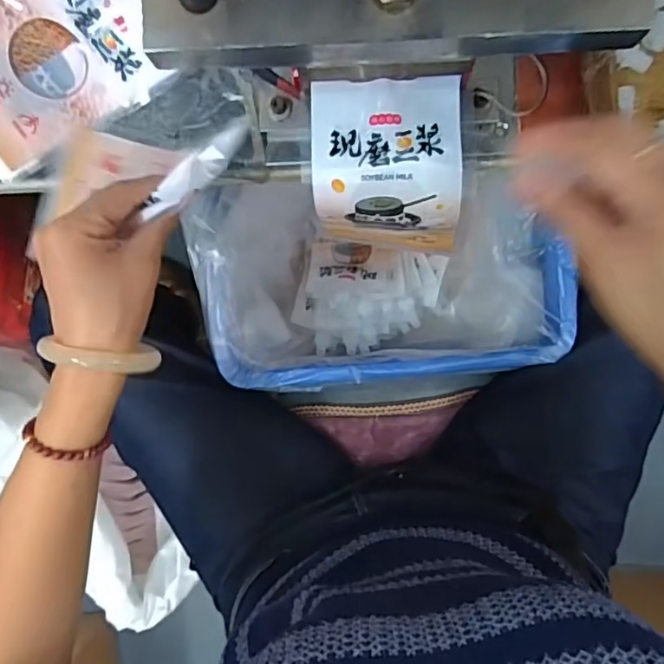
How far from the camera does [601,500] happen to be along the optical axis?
0.543 metres

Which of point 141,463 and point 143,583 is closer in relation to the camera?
point 141,463

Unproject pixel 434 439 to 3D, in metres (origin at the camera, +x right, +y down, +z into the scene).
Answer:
(0.115, 0.121, 0.639)

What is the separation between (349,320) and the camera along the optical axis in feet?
2.195

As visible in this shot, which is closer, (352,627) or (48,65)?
(352,627)

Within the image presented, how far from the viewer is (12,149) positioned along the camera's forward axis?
412mm

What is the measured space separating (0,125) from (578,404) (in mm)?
536

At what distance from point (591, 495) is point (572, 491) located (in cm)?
2.0

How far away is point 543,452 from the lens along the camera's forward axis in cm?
54.5

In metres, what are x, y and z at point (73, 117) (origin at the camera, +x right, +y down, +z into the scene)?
(-0.189, -0.157, 0.416)

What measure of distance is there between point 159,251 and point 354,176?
0.432 feet

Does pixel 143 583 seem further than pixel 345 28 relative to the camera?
Yes

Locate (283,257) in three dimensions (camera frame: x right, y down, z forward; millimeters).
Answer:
(-55, -83, 634)

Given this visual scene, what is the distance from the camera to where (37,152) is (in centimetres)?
41.8

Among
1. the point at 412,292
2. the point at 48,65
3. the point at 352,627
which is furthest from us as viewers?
the point at 412,292

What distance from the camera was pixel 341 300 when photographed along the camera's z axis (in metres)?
0.672

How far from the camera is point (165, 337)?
74.0cm

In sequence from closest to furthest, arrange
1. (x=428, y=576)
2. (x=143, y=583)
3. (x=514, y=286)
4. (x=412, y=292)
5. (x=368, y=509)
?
(x=428, y=576)
(x=368, y=509)
(x=514, y=286)
(x=412, y=292)
(x=143, y=583)

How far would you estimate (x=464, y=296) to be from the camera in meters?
0.695

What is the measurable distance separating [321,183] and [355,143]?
33 millimetres

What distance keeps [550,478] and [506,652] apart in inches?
13.27

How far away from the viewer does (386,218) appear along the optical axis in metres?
0.384

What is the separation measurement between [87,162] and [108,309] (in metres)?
0.136
